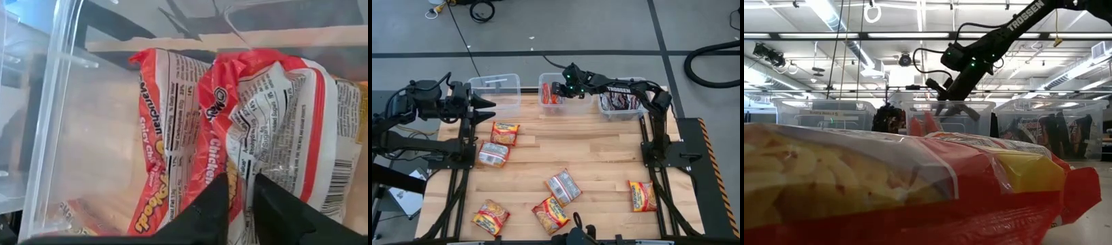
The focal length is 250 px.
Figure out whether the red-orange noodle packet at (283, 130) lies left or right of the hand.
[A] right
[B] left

[A] right

